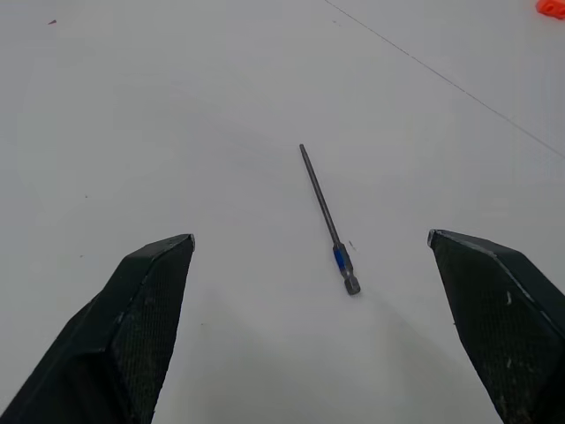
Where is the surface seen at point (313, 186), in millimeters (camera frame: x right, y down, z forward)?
(20, -15, 202)

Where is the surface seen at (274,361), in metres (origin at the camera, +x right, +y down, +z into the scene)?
(-0.001, 0.055, 0.128)

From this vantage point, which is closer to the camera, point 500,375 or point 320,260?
point 500,375

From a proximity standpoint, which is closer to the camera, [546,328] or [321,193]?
[546,328]

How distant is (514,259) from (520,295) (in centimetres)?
1.0

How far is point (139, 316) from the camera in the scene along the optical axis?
6.5 cm

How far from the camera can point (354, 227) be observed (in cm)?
18.8

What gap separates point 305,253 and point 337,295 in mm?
27

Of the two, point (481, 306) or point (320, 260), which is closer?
point (481, 306)

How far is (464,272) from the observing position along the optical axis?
0.08 meters

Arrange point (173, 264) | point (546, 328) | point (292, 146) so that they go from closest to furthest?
point (546, 328) < point (173, 264) < point (292, 146)

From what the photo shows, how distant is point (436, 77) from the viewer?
28.5cm

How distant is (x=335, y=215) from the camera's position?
0.19 metres

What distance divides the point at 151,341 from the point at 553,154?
0.959ft

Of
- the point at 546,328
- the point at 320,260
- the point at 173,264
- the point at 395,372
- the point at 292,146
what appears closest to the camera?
the point at 546,328

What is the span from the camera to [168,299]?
0.263 ft

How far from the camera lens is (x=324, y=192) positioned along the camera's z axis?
0.20m

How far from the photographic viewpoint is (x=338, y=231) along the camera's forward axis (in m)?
0.19

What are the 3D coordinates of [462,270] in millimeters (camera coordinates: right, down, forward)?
(45, 14, 84)

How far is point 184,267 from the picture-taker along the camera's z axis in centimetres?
9.4

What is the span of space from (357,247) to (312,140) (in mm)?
80

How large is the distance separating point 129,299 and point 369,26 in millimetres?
338

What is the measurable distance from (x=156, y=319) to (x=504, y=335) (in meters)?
0.07
